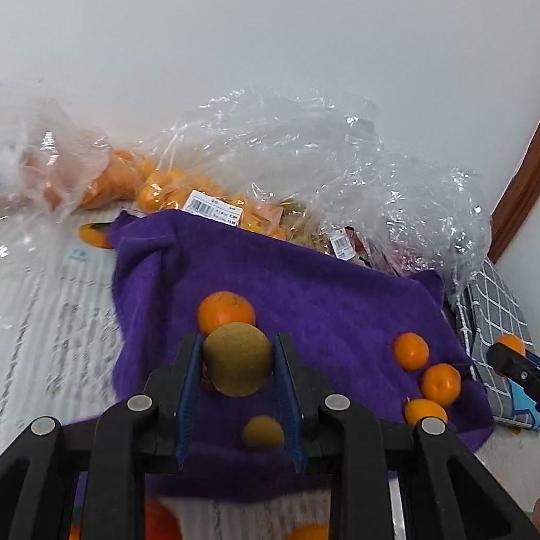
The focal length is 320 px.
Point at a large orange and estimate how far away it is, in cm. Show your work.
Position in the image: (220, 308)
Edges: (197, 318), (251, 304)
Span in pixels = √((251 - 197)² + (318 - 304)²) = 56 px
Actual span ≈ 3.9 cm
Depth = focal length × actual span / span in pixels = 320 × 3.9 / 56 = 22.3 cm
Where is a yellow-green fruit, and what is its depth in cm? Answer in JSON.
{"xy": [237, 351], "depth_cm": 11.2}
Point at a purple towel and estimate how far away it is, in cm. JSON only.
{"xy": [341, 313], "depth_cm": 31.3}
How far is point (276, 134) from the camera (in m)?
0.36
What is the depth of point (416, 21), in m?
0.31
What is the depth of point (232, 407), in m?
0.19
